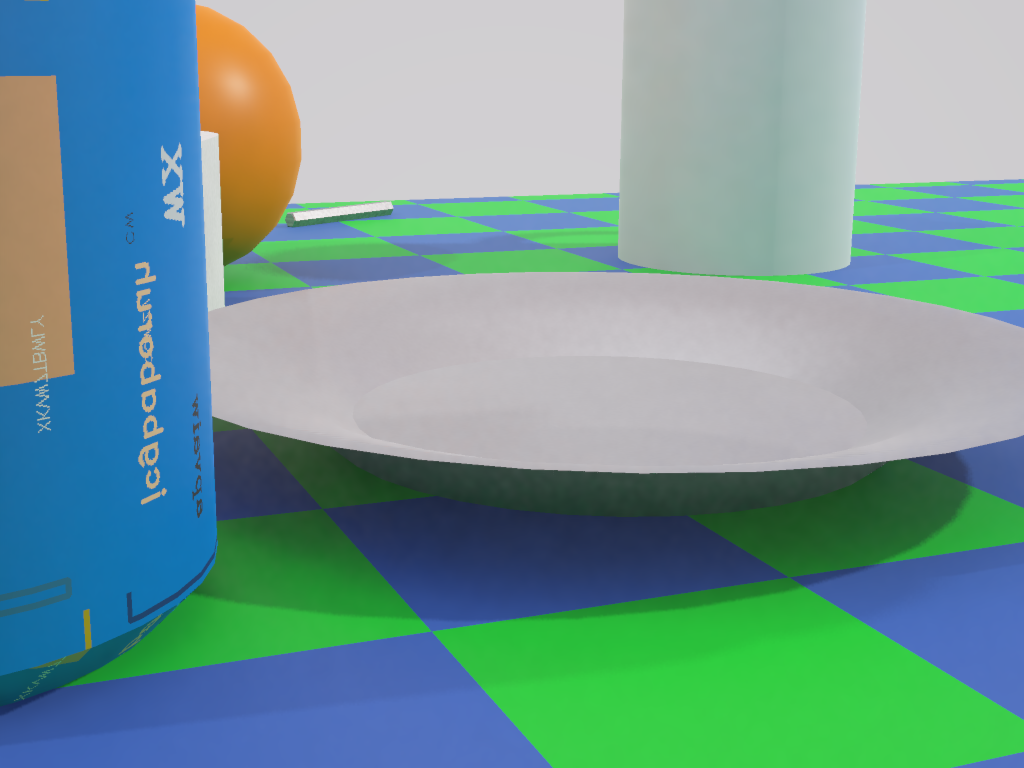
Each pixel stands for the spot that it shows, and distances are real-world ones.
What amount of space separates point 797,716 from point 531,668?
0.094ft

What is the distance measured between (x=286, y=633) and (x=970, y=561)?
90 mm

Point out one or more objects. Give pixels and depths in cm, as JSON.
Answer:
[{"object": "mug", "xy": [739, 135], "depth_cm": 41.5}]

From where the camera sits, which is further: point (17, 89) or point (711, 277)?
point (711, 277)

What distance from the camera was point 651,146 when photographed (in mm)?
430

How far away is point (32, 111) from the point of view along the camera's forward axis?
0.430 ft

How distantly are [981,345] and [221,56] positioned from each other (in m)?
0.213

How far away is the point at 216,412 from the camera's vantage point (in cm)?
19.8

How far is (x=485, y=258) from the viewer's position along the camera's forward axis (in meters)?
0.454

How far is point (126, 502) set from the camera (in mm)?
147

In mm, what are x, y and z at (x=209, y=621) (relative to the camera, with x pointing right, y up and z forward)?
(-35, -28, 168)

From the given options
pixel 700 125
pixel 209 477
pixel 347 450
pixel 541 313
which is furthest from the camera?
pixel 700 125

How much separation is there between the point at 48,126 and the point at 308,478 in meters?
0.099

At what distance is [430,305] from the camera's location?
301mm

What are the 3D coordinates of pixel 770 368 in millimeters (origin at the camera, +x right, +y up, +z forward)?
(50, 3, 280)

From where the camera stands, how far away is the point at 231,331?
263 millimetres

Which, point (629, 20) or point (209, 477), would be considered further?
point (629, 20)

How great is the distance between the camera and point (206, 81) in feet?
1.211
